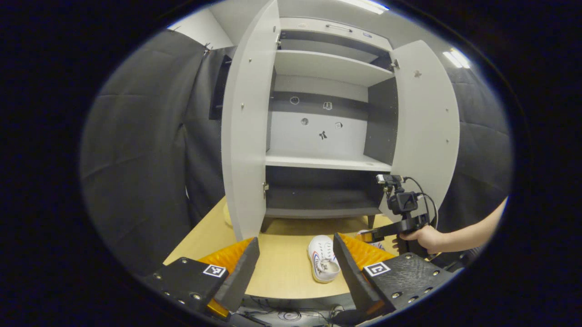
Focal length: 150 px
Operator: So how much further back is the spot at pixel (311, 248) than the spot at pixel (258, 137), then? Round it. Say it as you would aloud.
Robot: four inches
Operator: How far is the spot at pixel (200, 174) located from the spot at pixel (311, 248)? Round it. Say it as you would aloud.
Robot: thirty inches
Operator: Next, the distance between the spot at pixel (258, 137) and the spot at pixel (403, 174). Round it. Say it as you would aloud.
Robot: nineteen inches
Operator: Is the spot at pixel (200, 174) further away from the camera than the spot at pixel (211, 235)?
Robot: yes
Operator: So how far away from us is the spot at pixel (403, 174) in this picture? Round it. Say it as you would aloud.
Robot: fifteen inches
